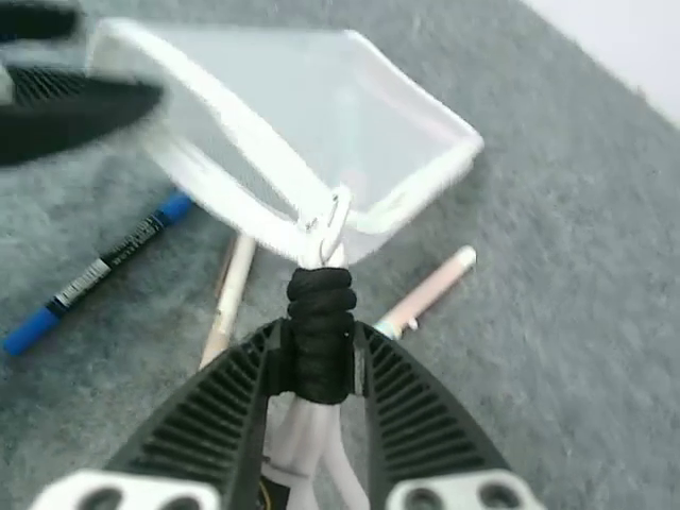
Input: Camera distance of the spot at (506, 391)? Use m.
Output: 0.281 m
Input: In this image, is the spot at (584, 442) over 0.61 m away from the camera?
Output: nope
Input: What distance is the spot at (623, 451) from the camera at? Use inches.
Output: 11.1 in
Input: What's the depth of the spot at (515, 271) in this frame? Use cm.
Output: 31.3 cm
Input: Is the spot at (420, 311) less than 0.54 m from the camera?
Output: yep
